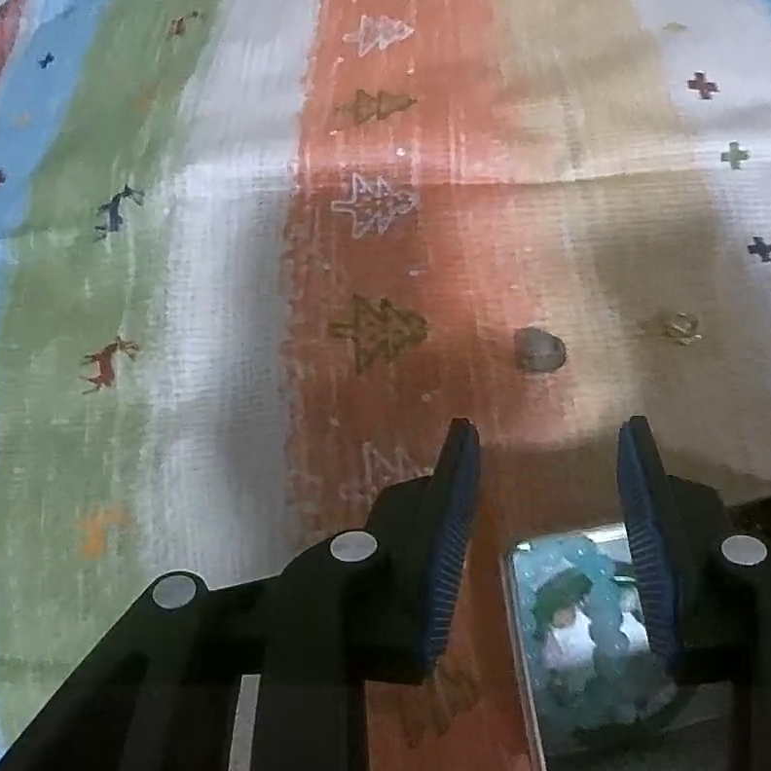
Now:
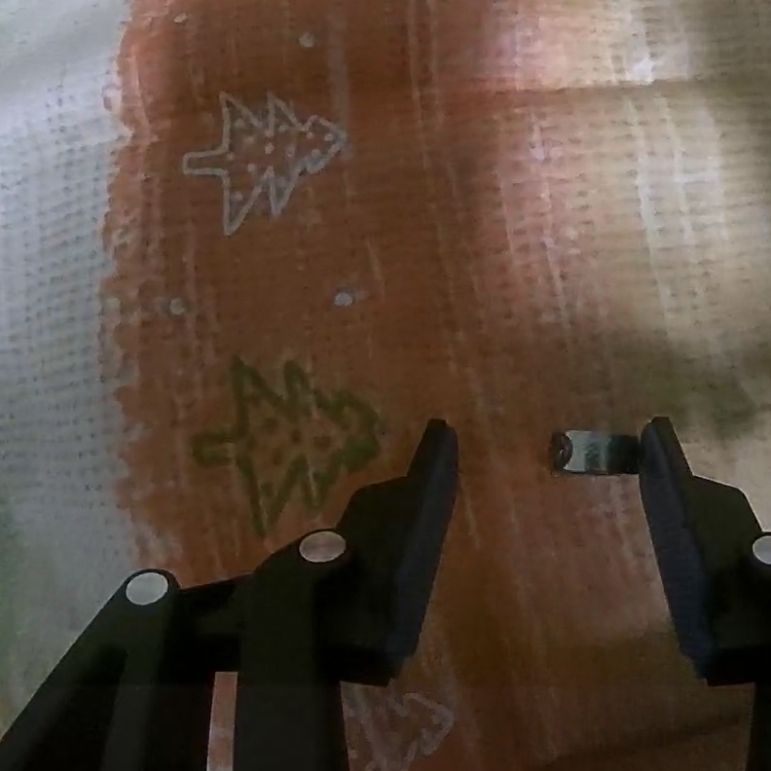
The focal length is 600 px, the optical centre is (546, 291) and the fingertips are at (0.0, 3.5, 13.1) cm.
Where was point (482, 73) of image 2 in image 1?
[486, 174]
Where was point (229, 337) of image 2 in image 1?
[352, 283]
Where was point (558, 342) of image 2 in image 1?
[519, 298]
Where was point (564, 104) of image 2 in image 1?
[527, 189]
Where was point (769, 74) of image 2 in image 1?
[639, 173]
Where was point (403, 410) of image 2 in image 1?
[440, 322]
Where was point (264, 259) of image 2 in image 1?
[373, 251]
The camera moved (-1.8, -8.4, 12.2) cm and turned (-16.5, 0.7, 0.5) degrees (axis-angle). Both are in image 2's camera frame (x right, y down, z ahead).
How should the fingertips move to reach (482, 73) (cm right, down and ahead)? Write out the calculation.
In image 1: (486, 174)
Lens distortion: small
Corrected for the turn = (486, 174) rotated by (16.5, -0.7, -0.5) degrees = (470, -21)
Parallax in y = -21 - 73 = -94 px
Pixels from centre = -21 - 291 = -312 px
Depth = (focal length * move down - pixels from centre * move ahead) / parallax = (600 * (-8.4) - (-312) * 12.2) / (-94) = (-5040 - (-3806.4)) / (-94) = -1233.6 / (-94) = 13.1 cm
Right of the camera: about -1.5 cm
Down from the camera: about -5.0 cm
From the fingertips = (right, down, depth) - fingertips = (-1.5, -5.0, 13.1) - (0.0, 3.5, 13.1) = (-1.5, -8.5, 0.0) cm
Between the fingers? no
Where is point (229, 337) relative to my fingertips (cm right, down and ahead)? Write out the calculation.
In image 1: (352, 283)
Lens distortion: large, but it mostly cancels out here
Corrected for the turn = (352, 283) rotated by (16.5, -0.7, -0.5) degrees = (334, 106)
Parallax in y = 106 - 337 = -231 px
Pixels from centre = 106 - 291 = -185 px
Depth = (focal length * move down - pixels from centre * move ahead) / parallax = (600 * (-8.4) - (-185) * 12.2) / (-231) = (-5040 - (-2257)) / (-231) = -2783 / (-231) = 12.0 cm
Right of the camera: about -7.1 cm
Down from the camera: about 1.0 cm
From the fingertips = (right, down, depth) - fingertips = (-7.1, 1.0, 12.0) - (0.0, 3.5, 13.1) = (-7.1, -2.5, -1.1) cm
Between the fingers? no
